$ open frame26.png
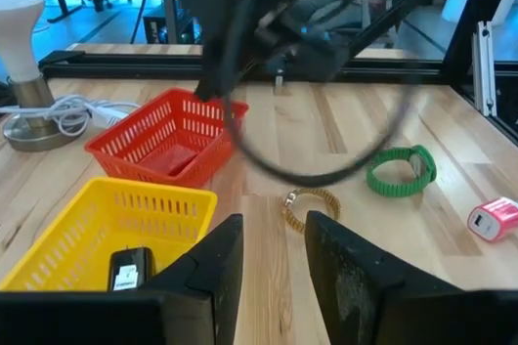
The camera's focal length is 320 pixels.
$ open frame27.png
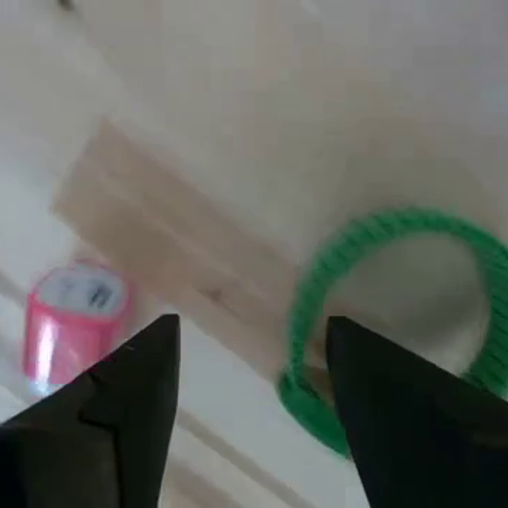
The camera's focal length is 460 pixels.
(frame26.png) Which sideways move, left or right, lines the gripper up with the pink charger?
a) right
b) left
a
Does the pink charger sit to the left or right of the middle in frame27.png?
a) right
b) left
b
